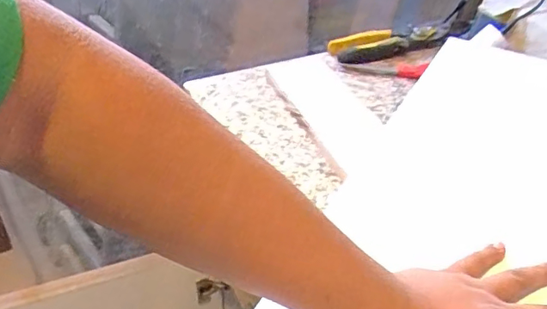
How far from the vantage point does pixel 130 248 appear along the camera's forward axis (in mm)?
844

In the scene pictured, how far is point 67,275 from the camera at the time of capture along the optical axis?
2.587ft

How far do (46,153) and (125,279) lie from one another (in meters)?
0.653

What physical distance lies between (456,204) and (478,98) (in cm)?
15.7

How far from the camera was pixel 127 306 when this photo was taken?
90.1cm

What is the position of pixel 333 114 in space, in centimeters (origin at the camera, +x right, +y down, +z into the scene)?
(7.8, -5.3, 69.8)

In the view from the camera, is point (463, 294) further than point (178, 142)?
Yes

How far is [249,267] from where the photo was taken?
30.5 centimetres

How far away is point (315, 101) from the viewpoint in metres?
0.712

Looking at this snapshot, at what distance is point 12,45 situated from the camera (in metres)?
0.226

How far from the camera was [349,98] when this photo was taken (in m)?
0.694

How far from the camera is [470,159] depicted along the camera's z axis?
759mm

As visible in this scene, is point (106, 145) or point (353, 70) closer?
point (106, 145)

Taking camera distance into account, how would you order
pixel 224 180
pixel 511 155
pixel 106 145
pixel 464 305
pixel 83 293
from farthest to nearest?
pixel 83 293 > pixel 511 155 > pixel 464 305 > pixel 224 180 > pixel 106 145

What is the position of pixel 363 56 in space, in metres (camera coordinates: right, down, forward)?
(0.129, -0.141, 0.766)

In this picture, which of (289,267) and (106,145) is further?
(289,267)

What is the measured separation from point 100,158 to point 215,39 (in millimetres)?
700

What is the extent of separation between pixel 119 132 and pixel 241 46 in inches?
26.93

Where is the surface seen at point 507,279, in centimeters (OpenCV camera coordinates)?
(17.2, 9.1, 39.0)

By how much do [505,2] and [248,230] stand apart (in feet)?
2.199

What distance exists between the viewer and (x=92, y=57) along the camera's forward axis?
0.261m

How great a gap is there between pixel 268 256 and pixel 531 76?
0.578m

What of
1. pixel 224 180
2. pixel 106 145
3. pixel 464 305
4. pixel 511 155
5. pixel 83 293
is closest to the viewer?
pixel 106 145
